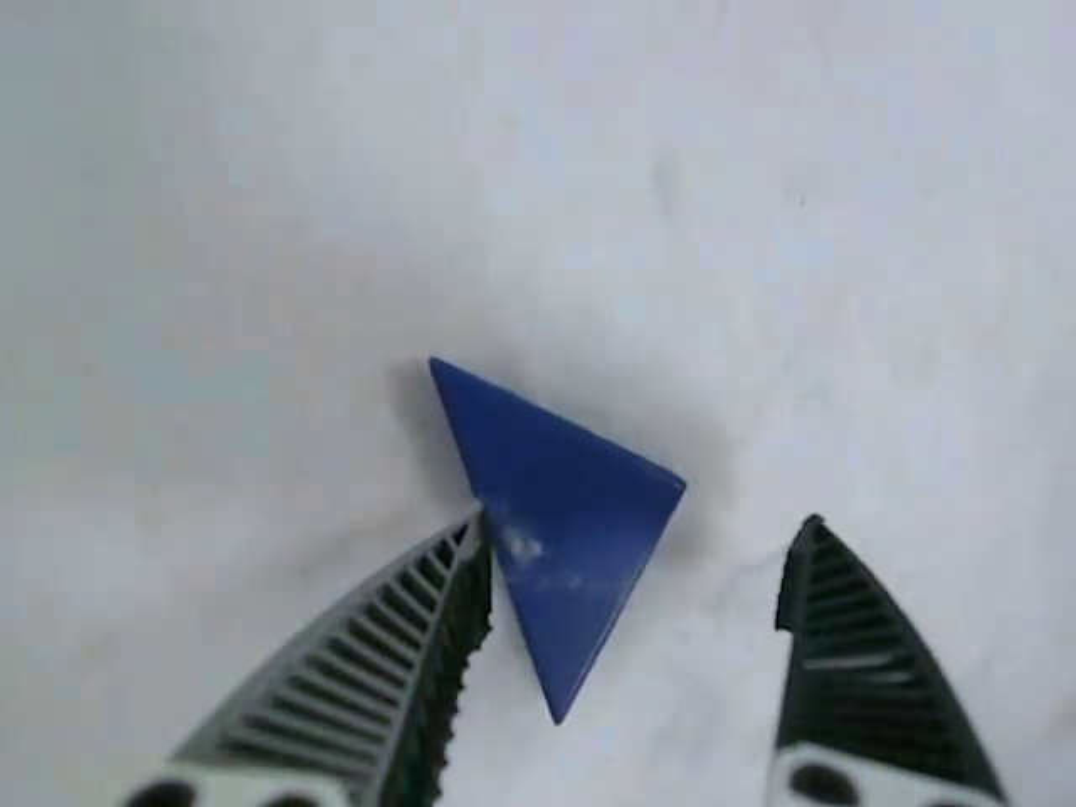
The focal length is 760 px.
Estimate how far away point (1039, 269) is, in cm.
12.8
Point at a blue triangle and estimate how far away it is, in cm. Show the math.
Location: (562, 511)
Edges: (493, 541), (678, 476)
Apparent size = √((678 − 493)² + (541 − 476)²) = 196 px
Actual size ≈ 3.1 cm
Distance = focal length × actual size ÷ apparent size = 760 × 3.1 ÷ 196 = 12.0 cm
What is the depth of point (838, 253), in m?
0.125
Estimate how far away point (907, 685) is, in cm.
8.6
